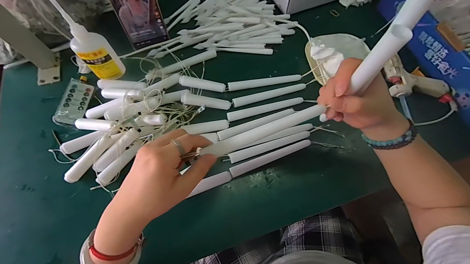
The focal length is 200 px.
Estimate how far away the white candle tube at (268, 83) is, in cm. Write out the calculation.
Endpoints: (227, 87), (301, 76)
Actual size ~ 15.3 cm
Size in pixels = sqrt((301 - 227)**2 + (87 - 76)**2) = 75 px
Depth = focal length * actual size / size in pixels = 200 * 15.3 / 75 = 40.8 cm
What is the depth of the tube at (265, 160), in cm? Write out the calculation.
Endpoints: (230, 173), (310, 141)
Actual size ~ 15.1 cm
Size in pixels = sqrt((310 - 230)**2 + (173 - 141)**2) = 86 px
Depth = focal length * actual size / size in pixels = 200 * 15.1 / 86 = 35.1 cm
